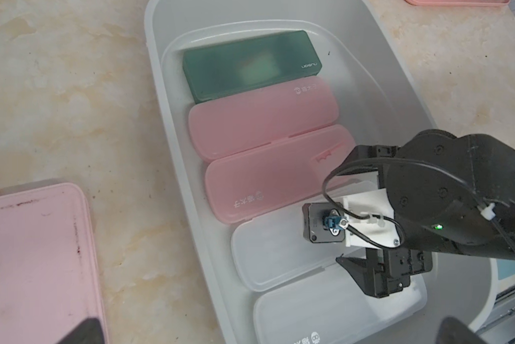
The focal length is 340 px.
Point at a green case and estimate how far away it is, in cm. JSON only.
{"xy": [251, 68], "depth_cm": 45.2}
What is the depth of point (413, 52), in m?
0.593
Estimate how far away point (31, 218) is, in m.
0.321
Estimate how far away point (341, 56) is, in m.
0.518
